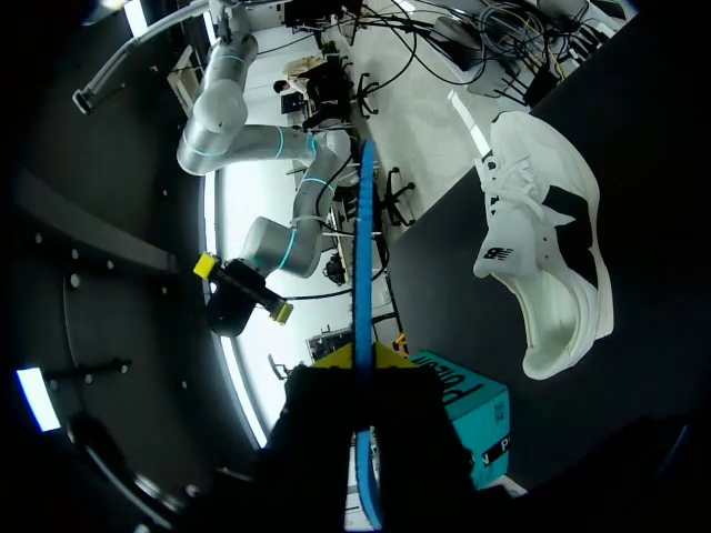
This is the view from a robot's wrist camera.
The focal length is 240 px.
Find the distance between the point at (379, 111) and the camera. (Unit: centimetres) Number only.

243.0

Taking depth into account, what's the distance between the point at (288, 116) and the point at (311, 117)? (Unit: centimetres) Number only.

161.4

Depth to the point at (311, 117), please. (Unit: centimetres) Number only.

232.2

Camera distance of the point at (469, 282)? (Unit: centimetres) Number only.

43.5

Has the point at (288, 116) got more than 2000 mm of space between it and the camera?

Yes.

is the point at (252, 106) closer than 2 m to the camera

No.

